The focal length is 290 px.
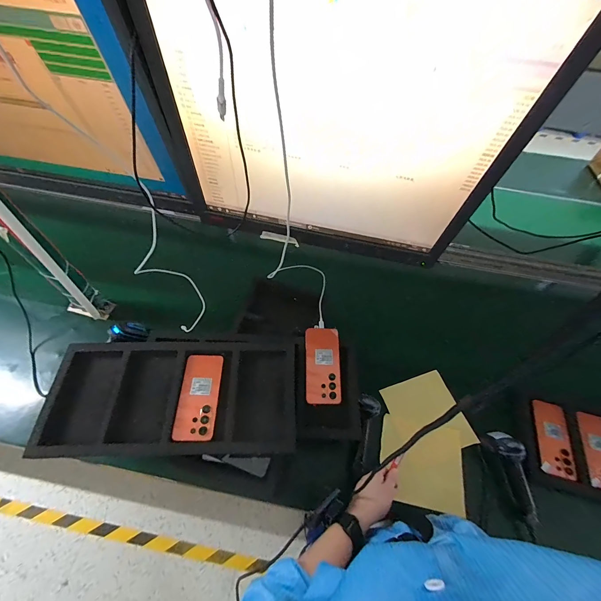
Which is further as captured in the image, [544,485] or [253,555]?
[253,555]

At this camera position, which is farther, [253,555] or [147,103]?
[253,555]

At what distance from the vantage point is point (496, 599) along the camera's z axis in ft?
0.87

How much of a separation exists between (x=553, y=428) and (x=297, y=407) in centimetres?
61.9

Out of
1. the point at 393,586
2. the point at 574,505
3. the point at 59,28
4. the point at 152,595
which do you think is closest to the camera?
the point at 59,28

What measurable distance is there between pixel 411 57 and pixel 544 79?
0.375 ft

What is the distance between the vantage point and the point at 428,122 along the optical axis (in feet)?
1.02

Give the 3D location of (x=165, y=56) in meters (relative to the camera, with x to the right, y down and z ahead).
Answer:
(-0.129, -0.232, 0.277)

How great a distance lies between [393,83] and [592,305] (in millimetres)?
673

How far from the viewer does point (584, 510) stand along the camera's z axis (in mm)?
595

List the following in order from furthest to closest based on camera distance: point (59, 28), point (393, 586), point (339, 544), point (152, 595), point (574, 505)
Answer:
point (152, 595) > point (574, 505) > point (339, 544) > point (393, 586) > point (59, 28)

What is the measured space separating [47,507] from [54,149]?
147.2cm

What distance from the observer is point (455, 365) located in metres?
0.82

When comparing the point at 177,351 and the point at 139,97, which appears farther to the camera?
the point at 177,351

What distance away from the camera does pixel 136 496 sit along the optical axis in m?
1.20

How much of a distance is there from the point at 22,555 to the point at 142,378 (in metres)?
1.20

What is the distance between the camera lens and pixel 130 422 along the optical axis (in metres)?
0.56

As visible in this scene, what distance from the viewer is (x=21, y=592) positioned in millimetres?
1041

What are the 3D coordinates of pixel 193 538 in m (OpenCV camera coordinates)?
(-0.422, 0.938, 1.149)

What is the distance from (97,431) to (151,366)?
0.14 m

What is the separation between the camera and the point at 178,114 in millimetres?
324

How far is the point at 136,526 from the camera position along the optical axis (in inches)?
45.46

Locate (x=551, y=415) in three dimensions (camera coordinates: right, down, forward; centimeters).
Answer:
(61.1, 27.9, 70.9)
